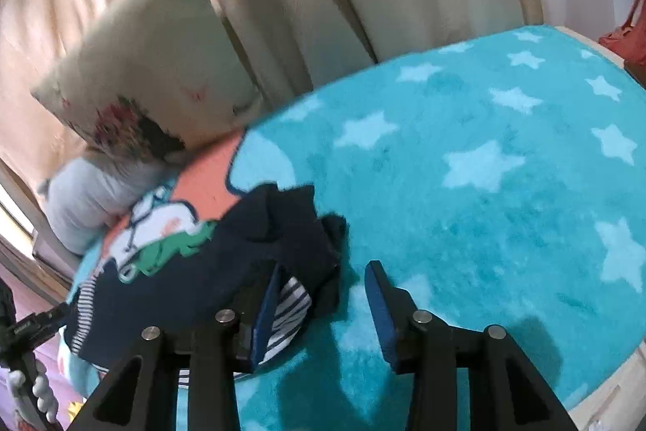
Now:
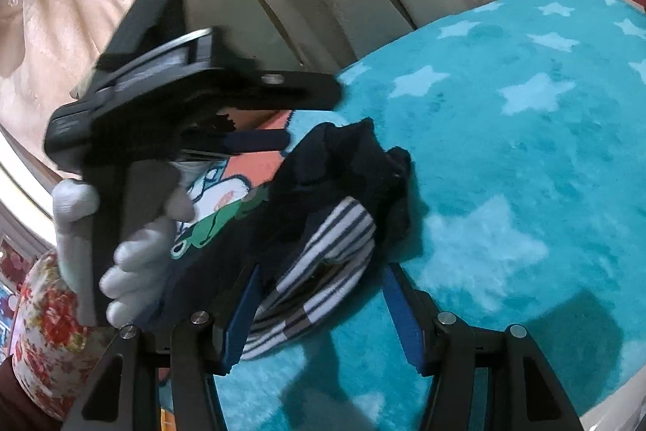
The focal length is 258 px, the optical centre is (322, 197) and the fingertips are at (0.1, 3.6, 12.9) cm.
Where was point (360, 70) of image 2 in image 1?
[313, 105]
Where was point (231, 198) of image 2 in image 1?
[177, 226]
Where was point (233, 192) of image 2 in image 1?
[179, 219]
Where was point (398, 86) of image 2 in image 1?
[347, 132]
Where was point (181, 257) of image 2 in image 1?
[131, 283]
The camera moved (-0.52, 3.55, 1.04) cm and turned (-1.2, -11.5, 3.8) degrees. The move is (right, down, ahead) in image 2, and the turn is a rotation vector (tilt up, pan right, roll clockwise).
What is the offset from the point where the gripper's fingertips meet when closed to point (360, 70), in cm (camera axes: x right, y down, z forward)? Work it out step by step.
Same point in image 1: (313, 105)
Lens distortion: too large to triangulate
Depth ~ 29.3 cm
Right of the camera ~ 4.8 cm
Down from the camera ~ -15.8 cm
From the fingertips = (right, down, depth) - fingertips = (4.8, -15.8, 29.3) - (0.1, 3.6, 12.9) = (4.7, -19.4, 16.4) cm
Would the fingertips close on that exact spot? no
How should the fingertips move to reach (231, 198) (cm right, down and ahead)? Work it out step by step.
Same point in image 1: (177, 226)
Lens distortion: too large to triangulate
Depth ~ 29.4 cm
Right of the camera ~ -10.8 cm
Down from the camera ~ 0.1 cm
From the fingertips = (right, down, depth) - fingertips = (-10.8, 0.1, 29.4) - (0.1, 3.6, 12.9) = (-10.9, -3.5, 16.5) cm
Would the fingertips close on that exact spot? no
